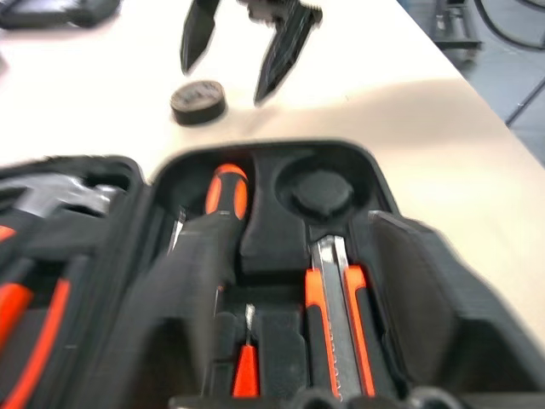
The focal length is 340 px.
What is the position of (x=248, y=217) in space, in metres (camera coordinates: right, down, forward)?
(-0.015, 0.007, 0.196)

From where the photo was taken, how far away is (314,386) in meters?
0.130

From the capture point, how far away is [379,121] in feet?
0.879

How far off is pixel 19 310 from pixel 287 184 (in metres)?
0.159

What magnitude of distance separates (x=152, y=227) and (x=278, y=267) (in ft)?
0.253

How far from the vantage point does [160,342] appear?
0.224 ft

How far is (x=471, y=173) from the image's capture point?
0.221 m

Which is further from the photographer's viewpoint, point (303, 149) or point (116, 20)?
point (116, 20)

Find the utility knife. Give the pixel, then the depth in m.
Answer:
[337, 315], 0.150 m

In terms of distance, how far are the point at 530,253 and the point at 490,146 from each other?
8.9 centimetres

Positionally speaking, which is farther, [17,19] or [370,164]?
[17,19]

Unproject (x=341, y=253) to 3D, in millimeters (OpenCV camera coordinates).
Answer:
(34, 24, 172)

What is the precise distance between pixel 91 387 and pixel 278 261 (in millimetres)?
118

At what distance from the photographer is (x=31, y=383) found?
0.138 metres

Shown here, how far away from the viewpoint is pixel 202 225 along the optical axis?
8.8 cm

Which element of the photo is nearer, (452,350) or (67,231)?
(452,350)

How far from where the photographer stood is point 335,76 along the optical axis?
1.050 feet

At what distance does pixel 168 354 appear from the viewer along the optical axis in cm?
7.0
